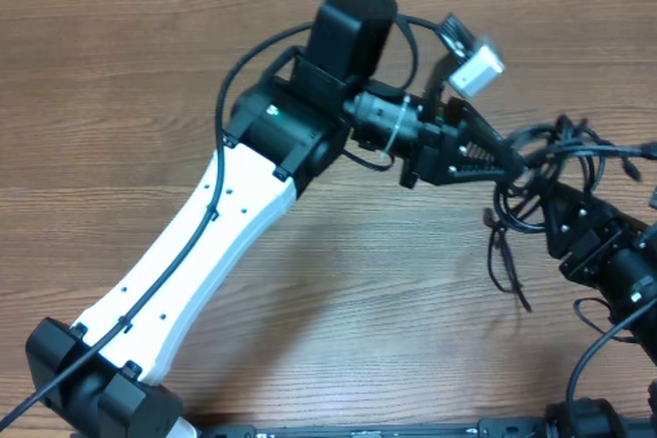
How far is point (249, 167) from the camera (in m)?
0.453
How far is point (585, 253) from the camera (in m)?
0.518
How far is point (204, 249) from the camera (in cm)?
43.2
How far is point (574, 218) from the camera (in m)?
0.611
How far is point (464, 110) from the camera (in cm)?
53.1
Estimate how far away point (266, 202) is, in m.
0.448
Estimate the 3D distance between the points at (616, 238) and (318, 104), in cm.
27.3
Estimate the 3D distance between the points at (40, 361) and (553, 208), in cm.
45.4
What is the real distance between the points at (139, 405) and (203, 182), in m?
0.159
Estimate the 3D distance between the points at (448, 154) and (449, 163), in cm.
0.9
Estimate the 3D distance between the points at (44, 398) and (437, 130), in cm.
36.2
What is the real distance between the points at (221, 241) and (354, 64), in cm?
17.6
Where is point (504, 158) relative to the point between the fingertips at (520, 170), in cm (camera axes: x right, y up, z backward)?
-1.8, 1.0, 1.1
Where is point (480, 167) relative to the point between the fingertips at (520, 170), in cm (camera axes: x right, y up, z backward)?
-3.5, 0.2, -0.2
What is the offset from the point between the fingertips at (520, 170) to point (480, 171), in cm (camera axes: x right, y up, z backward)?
-3.7, -0.1, 0.4
